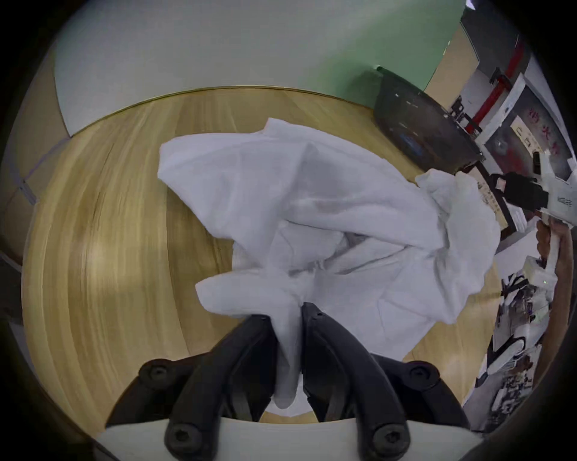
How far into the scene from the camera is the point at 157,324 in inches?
3.45

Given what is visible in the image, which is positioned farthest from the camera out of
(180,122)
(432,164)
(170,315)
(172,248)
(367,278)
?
(432,164)

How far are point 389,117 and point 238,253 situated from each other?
1.442 ft

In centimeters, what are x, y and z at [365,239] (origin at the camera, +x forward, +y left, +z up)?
(14.7, -7.1, -0.7)

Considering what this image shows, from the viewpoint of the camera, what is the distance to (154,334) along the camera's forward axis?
83 millimetres

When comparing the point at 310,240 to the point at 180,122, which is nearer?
the point at 310,240

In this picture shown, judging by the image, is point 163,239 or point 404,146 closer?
point 163,239

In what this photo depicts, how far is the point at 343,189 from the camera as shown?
15.1 centimetres

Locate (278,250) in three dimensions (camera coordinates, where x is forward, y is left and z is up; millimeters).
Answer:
(125, 8, -14)

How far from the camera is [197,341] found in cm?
9.2

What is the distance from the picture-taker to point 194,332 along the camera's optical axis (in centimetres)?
9.4

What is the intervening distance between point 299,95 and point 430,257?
407mm

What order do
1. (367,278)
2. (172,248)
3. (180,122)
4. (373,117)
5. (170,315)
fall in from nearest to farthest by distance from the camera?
(170,315) < (172,248) < (367,278) < (180,122) < (373,117)

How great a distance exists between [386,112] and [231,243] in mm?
447

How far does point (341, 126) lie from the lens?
276 millimetres

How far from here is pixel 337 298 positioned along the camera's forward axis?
126mm

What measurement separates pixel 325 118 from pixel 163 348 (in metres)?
0.391

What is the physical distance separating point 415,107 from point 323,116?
20.1cm

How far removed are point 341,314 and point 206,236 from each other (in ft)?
0.404

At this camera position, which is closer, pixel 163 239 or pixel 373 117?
pixel 163 239

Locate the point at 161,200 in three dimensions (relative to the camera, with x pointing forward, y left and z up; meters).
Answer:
(0.128, 0.118, 0.029)

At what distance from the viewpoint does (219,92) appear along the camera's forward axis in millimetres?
253

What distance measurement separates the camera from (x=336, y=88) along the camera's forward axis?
13.74 inches
